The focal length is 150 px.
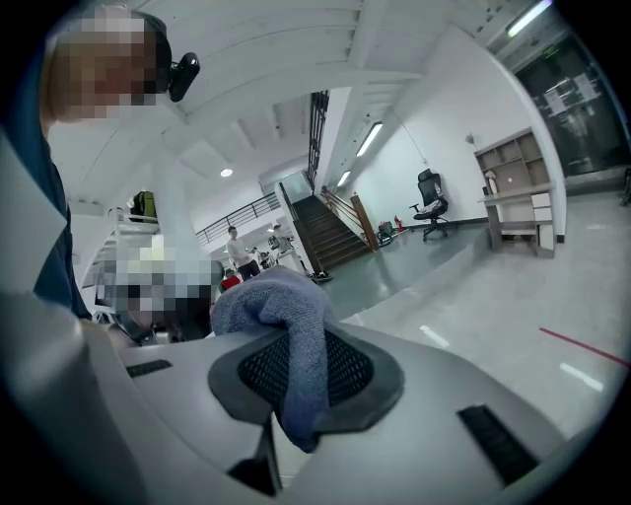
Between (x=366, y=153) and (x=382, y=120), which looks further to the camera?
(x=366, y=153)

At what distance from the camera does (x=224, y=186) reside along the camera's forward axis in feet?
21.601

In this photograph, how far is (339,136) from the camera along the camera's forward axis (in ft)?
7.849

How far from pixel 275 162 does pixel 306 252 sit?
6015 millimetres

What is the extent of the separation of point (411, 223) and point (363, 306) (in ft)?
10.043

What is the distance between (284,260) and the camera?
114.64 inches

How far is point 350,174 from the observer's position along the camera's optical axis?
17.252 ft

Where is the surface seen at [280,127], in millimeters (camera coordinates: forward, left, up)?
(5639, 1579, 5550)

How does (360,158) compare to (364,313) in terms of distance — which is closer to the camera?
(364,313)

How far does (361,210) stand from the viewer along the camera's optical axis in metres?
3.100

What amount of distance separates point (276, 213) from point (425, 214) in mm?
6065

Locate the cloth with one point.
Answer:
[289, 324]

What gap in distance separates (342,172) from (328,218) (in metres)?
1.815

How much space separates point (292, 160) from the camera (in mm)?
7007

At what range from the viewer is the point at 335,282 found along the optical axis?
2.387m

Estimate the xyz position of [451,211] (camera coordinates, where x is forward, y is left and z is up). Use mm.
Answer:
(2119, -2480, 680)

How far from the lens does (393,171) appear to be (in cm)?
312.3

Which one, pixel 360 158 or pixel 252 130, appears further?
pixel 252 130
